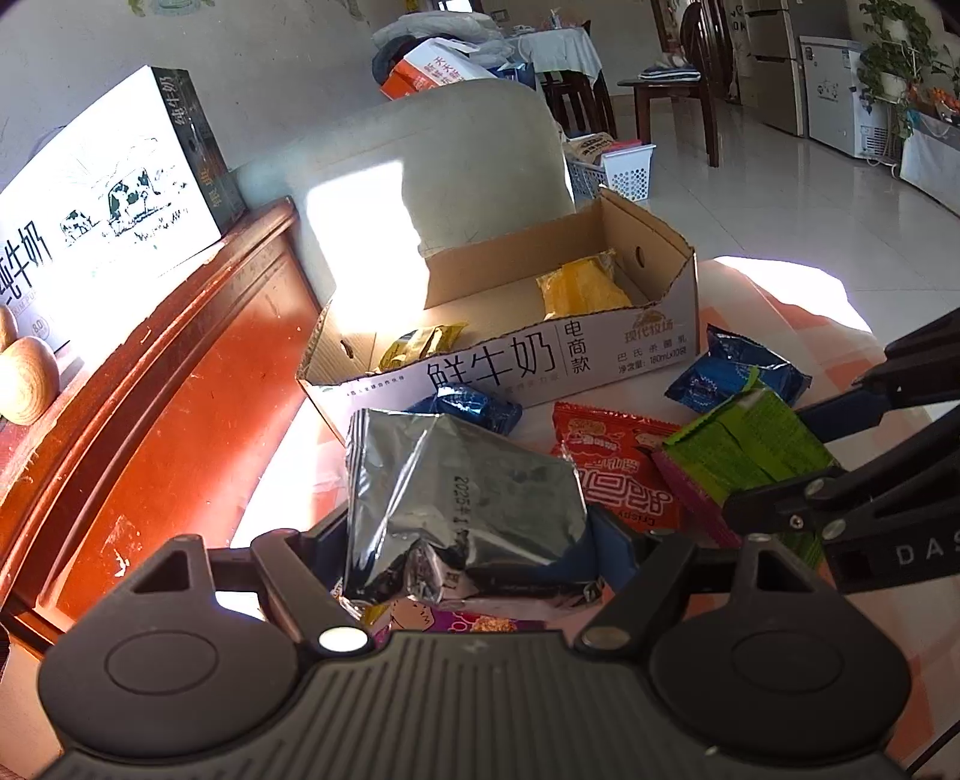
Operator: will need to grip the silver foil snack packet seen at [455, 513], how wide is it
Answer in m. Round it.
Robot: 0.07 m.
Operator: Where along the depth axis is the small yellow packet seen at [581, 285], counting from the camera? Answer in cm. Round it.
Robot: 34 cm.
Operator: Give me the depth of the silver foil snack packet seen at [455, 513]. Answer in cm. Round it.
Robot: 12 cm.
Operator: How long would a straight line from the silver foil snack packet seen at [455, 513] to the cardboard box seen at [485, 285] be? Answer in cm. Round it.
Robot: 37 cm.
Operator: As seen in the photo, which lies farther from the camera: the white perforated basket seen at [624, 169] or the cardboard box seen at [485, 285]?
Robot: The white perforated basket.
